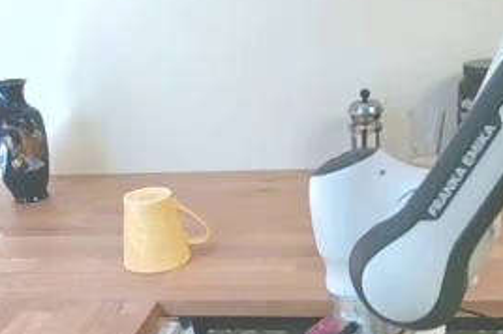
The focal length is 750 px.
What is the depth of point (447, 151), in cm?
56.5
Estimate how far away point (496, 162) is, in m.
0.55
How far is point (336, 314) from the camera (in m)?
0.76
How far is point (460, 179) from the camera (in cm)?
56.2
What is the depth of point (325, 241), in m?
0.72
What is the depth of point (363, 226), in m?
0.70
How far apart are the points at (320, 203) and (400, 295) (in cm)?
15.0
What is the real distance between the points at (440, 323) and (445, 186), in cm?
12.1
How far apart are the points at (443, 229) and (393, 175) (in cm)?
12.9
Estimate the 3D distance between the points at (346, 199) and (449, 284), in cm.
14.8
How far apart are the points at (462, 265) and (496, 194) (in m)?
0.06
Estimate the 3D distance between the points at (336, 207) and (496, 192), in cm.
18.3
